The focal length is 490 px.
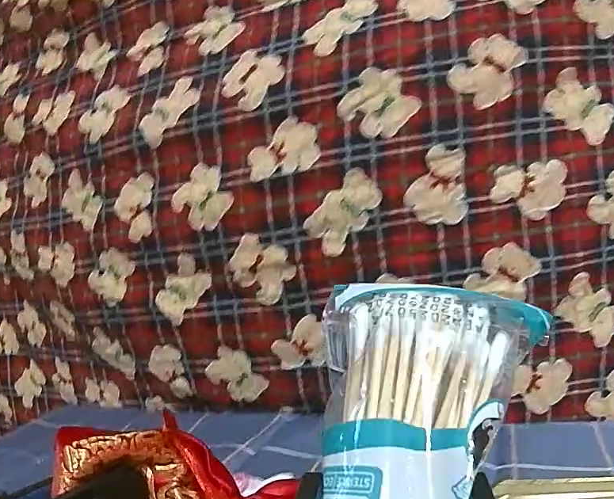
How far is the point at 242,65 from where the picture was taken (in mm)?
518

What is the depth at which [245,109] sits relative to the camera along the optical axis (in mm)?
505

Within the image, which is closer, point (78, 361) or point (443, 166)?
point (443, 166)

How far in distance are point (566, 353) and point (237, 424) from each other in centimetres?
36.8

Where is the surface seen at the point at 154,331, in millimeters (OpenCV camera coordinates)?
(-188, 92, 572)

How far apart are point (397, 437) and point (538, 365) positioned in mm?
418

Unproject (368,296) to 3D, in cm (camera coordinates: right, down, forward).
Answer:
(1.8, 1.4, 13.9)

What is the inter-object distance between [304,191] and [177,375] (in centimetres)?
27.8

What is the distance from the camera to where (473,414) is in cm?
10.5

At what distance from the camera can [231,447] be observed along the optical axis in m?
0.464

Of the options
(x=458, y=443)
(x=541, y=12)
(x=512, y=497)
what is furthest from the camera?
(x=541, y=12)

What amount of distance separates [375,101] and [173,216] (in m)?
0.250

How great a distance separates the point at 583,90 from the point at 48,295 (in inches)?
27.86

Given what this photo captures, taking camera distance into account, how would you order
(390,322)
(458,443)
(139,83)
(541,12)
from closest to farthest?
(458,443) → (390,322) → (541,12) → (139,83)

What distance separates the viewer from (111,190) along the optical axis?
0.574 m

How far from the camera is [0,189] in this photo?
0.651 m

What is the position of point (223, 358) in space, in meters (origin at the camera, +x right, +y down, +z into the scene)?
(-0.098, 0.122, 0.548)

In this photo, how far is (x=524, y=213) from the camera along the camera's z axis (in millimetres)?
436

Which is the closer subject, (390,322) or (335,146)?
(390,322)

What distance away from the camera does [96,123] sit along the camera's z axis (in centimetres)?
57.6

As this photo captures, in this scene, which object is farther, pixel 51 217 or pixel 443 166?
pixel 51 217

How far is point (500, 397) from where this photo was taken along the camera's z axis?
0.111 m

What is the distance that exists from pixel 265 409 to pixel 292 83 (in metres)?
0.363
